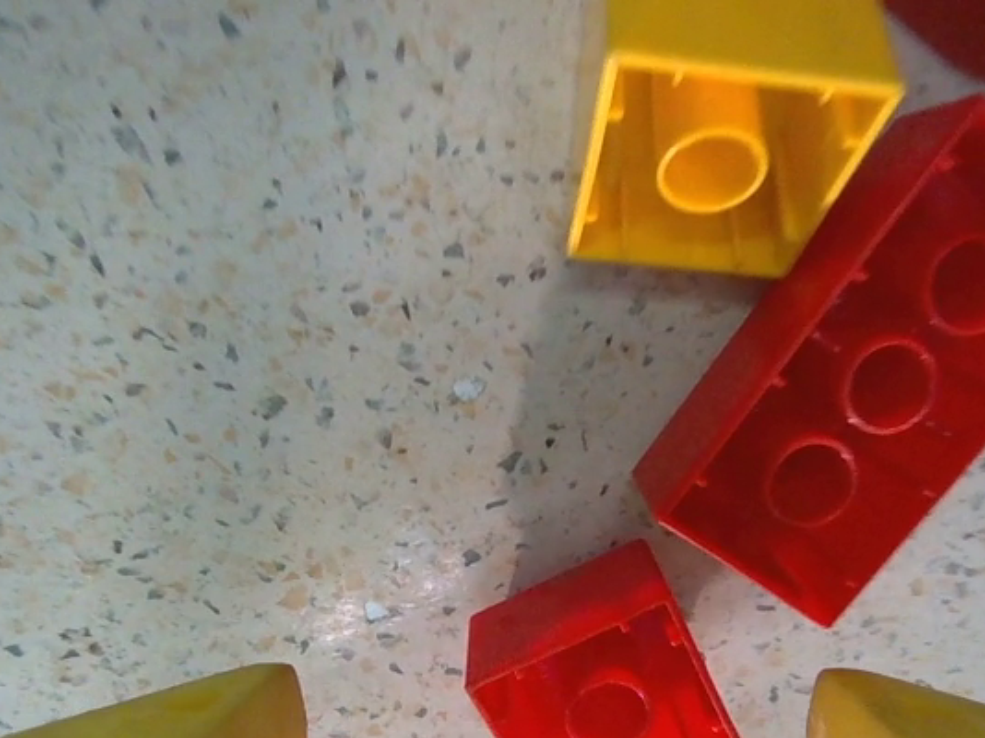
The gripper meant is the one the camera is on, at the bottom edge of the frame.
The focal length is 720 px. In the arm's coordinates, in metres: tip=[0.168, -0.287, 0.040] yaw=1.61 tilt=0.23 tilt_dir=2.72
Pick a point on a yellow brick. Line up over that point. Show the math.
Yellow brick: at (729, 130)
Going straight down, the gripper lands at: (545, 650)
Gap right in the image ≈ 0.022 m
Gap up in the image ≈ 0.070 m
Image right, in the arm's axes = (cos(yaw), sin(yaw)) = (cos(1.61), sin(1.61)) = (-0.039, 0.999)
Image up, in the arm's axes = (-sin(yaw), cos(yaw)) = (-0.999, -0.039)
Move = gap right × image right + gap up × image up = 0.022 × (-0.039, 0.999) + 0.070 × (-0.999, -0.039) = (-0.071, 0.019) m
Target = tip + move = (0.168, -0.287) + (-0.071, 0.019) = (0.097, -0.268) m
Distance to move = √((-0.071)² + 0.019²) = 0.073 m
Lined up before the move (within 0.02 m)? 0.073 ≥ 0.02, so no
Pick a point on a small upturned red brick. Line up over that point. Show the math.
Small upturned red brick: at (600, 687)
Going straight down, the gripper lands at: (545, 650)
Gap right in the image ≈ 0.009 m
Gap up in the image ≈ -0.007 m
Image right, in the arm's axes = (cos(yaw), sin(yaw)) = (cos(1.61), sin(1.61)) = (-0.039, 0.999)
Image up, in the arm's axes = (-sin(yaw), cos(yaw)) = (-0.999, -0.039)
Move = gap right × image right + gap up × image up = 0.009 × (-0.039, 0.999) + (-0.007) × (-0.999, -0.039) = (0.007, 0.009) m
Target = tip + move = (0.168, -0.287) + (0.007, 0.009) = (0.175, -0.278) m
Distance to move = √(0.007² + 0.009²) = 0.011 m
Lined up before the move (within 0.02 m)? 0.011 < 0.02, so yes
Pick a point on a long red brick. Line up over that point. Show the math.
Long red brick: at (886, 360)
Going straight down, the gripper lands at: (545, 650)
Gap right in the image ≈ 0.047 m
Gap up in the image ≈ 0.042 m
Image right, in the arm's axes = (cos(yaw), sin(yaw)) = (cos(1.61), sin(1.61)) = (-0.039, 0.999)
Image up, in the arm's axes = (-sin(yaw), cos(yaw)) = (-0.999, -0.039)
Move = gap right × image right + gap up × image up = 0.047 × (-0.039, 0.999) + 0.042 × (-0.999, -0.039) = (-0.044, 0.045) m
Target = tip + move = (0.168, -0.287) + (-0.044, 0.045) = (0.124, -0.242) m
Distance to move = √((-0.044)² + 0.045²) = 0.063 m
Lined up before the move (within 0.02 m)? 0.063 ≥ 0.02, so no
